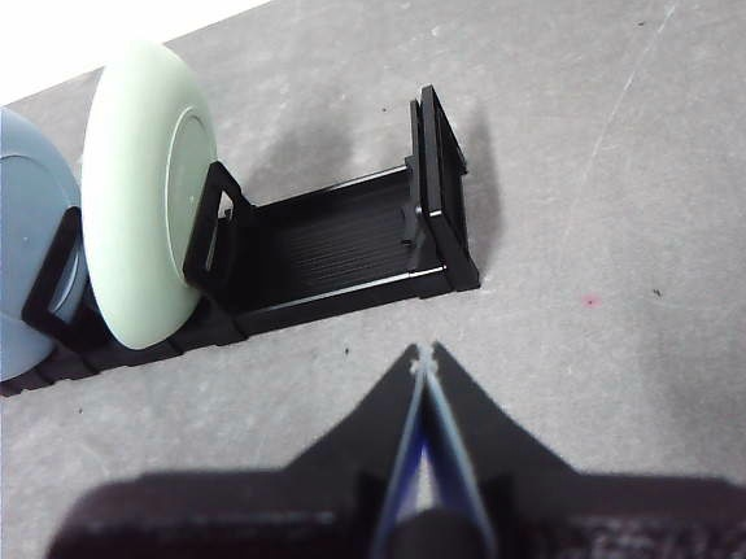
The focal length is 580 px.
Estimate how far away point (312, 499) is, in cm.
5.4
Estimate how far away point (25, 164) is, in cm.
42.1
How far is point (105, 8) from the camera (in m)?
0.749
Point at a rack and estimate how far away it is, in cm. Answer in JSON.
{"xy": [435, 190], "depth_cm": 33.8}
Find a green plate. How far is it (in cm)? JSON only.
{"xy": [149, 190], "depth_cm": 31.7}
